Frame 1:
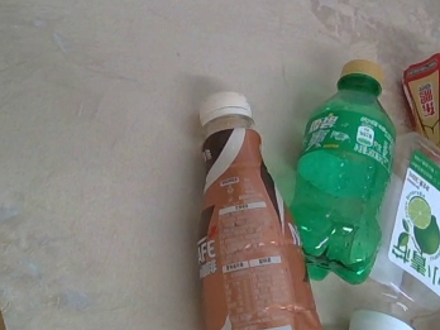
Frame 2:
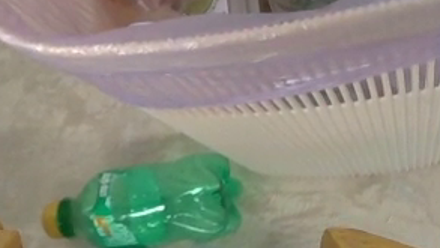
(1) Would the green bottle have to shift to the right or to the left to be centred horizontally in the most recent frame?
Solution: right
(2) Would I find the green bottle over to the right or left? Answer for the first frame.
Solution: right
